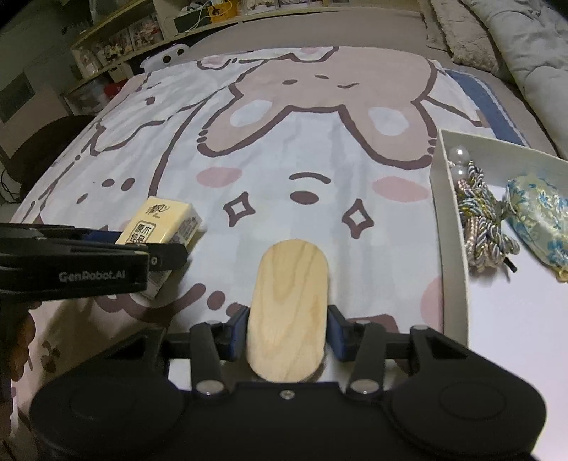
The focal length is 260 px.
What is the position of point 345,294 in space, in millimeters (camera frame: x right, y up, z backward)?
(36, -31, -166)

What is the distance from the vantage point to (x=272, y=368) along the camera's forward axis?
4.35 inches

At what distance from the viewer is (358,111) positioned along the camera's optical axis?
0.275 metres

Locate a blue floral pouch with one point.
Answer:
(539, 220)

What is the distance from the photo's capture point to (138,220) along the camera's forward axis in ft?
0.585

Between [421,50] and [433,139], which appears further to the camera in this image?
[421,50]

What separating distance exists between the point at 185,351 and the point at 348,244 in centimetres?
13.3

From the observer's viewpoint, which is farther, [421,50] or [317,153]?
[421,50]

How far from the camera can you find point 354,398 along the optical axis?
0.171 ft

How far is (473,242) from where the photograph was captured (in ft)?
0.459

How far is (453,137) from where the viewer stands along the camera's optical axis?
0.563 ft

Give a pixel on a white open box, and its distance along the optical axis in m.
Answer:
(449,227), 0.149 m

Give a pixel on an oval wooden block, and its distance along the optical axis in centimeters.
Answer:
[288,312], 12.9 centimeters

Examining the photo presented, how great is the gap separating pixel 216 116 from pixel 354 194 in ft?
0.729

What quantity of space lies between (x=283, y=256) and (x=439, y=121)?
0.250m

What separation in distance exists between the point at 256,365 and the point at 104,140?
0.448 meters

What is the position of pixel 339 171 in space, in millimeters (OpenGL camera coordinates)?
(44, 66, -227)

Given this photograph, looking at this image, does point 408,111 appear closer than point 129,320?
No

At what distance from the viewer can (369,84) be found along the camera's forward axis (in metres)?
0.311

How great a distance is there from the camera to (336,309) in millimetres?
129
